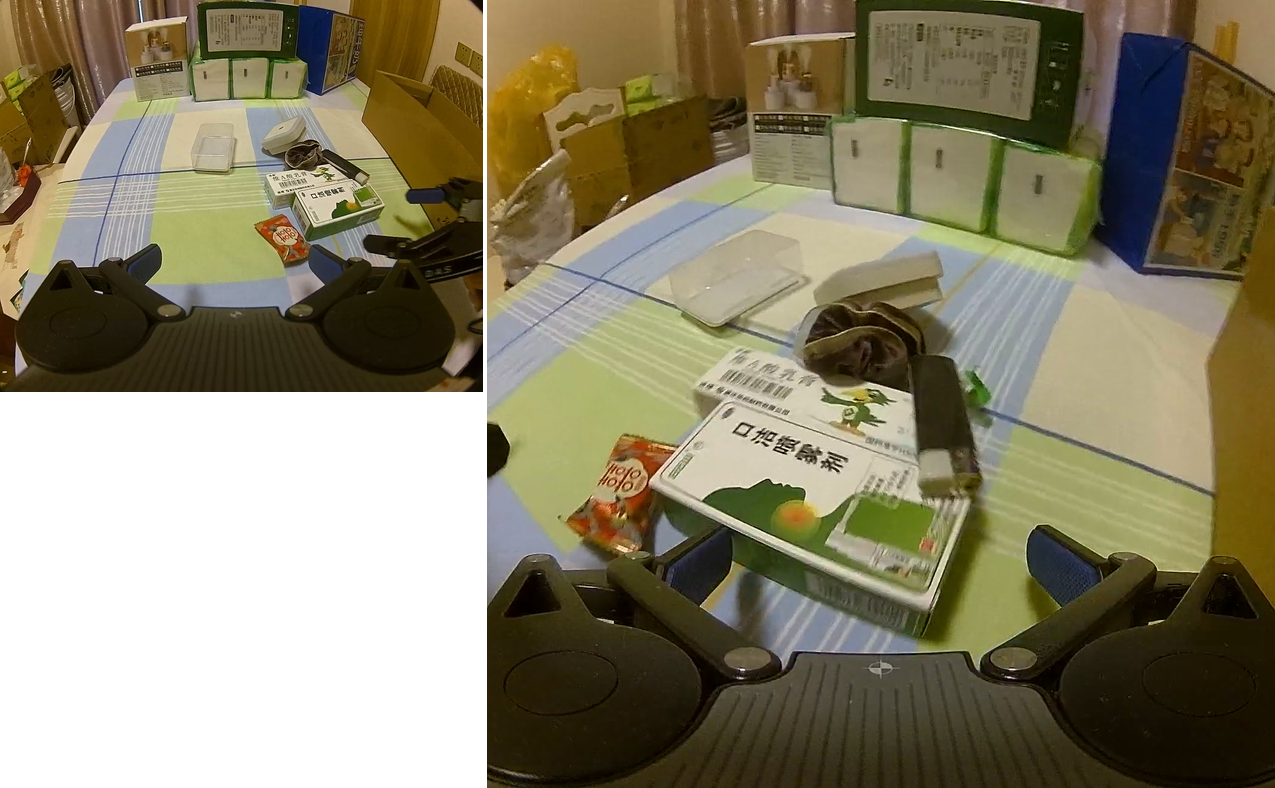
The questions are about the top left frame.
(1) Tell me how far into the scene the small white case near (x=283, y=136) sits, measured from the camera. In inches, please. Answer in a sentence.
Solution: The small white case near (x=283, y=136) lies at roughly 12.2 in from the camera.
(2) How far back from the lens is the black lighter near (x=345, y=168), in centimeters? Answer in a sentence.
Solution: The camera is separated from the black lighter near (x=345, y=168) by 28.7 cm.
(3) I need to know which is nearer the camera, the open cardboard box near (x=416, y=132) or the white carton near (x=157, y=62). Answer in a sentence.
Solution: Of the open cardboard box near (x=416, y=132) and the white carton near (x=157, y=62), the lower depth value goes to the open cardboard box.
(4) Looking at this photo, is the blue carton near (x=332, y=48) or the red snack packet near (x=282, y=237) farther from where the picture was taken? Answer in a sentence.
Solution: Of the blue carton near (x=332, y=48) and the red snack packet near (x=282, y=237), the camera is farther from the blue carton.
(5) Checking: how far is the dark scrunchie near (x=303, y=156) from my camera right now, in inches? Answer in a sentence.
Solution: Measured from the camera, the dark scrunchie near (x=303, y=156) is 11.9 in away.
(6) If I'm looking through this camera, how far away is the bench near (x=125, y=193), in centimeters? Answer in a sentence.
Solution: Relative to the camera, the bench near (x=125, y=193) sits at a depth of 29.7 cm.
